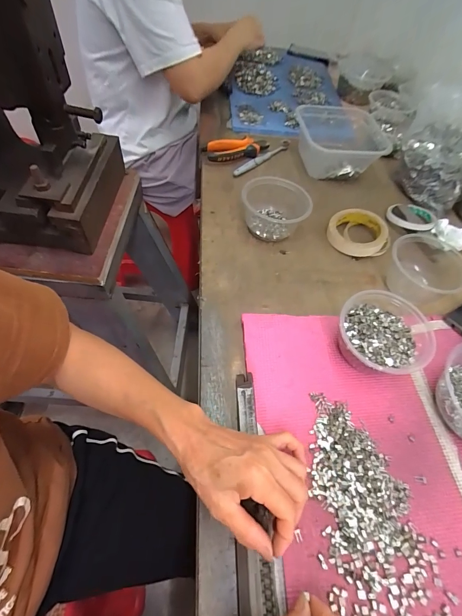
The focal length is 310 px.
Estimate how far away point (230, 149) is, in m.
0.638
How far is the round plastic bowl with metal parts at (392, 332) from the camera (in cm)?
40.2
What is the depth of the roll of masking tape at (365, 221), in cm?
54.7
